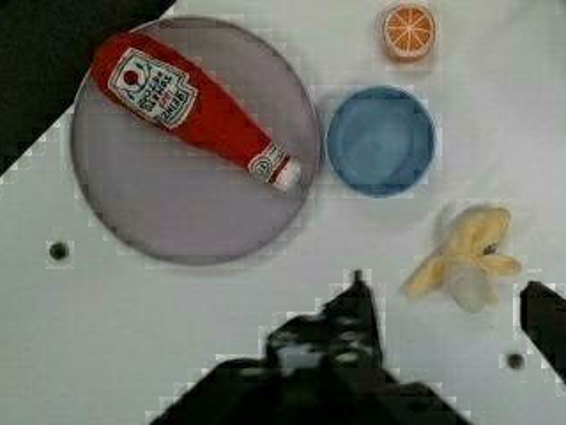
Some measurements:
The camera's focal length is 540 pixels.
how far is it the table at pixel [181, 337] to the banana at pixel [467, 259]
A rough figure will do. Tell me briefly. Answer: Approximately 30 centimetres.
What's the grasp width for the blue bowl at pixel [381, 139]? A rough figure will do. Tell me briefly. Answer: 11 centimetres wide.
